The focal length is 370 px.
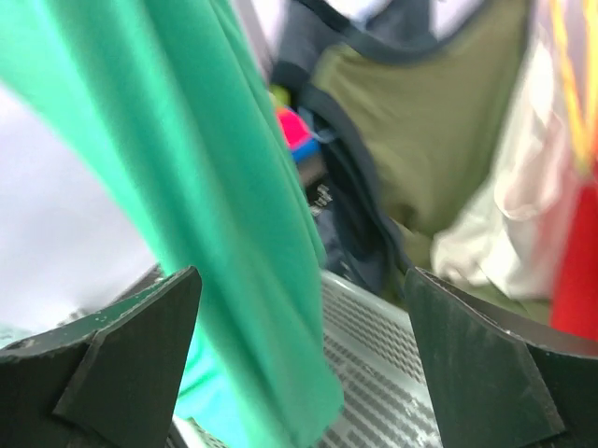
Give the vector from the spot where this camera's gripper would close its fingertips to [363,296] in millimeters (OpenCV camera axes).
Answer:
(80, 68, 317)

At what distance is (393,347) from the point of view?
1.505 feet

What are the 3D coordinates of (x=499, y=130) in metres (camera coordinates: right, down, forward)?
(0.248, -0.124, 0.458)

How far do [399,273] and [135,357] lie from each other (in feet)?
1.225

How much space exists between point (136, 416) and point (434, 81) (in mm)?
345

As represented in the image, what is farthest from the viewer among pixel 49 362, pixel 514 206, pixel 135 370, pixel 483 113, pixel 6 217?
pixel 6 217

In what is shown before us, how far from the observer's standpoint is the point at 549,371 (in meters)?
0.062

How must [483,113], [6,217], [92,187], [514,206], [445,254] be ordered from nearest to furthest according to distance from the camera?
[514,206] → [483,113] → [445,254] → [6,217] → [92,187]

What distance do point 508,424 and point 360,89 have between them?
25.9 centimetres

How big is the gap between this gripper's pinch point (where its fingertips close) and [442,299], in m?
0.059

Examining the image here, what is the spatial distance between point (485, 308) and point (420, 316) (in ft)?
0.113

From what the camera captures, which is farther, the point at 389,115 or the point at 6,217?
the point at 6,217

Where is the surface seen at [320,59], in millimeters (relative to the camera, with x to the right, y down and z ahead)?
(13, -125, 269)

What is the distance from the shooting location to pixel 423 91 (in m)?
0.332

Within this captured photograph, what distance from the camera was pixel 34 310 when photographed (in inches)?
30.27

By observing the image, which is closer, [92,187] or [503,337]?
[503,337]

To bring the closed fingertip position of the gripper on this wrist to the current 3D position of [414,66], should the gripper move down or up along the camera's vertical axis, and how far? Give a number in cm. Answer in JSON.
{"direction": "up", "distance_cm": 15.6}

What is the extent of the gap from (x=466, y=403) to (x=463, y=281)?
0.440m

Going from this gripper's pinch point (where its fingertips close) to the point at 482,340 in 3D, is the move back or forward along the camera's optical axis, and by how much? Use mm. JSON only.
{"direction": "back", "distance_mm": 64}

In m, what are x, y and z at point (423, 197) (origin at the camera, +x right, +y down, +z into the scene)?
(0.136, -0.034, 0.410)

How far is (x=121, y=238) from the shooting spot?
839 millimetres

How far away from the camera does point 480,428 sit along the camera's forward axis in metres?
0.086

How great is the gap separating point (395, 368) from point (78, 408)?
462 mm

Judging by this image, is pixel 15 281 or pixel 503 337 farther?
pixel 15 281

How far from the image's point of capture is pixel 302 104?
266 millimetres

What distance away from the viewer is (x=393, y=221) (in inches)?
14.96

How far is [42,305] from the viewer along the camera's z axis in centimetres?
77.6
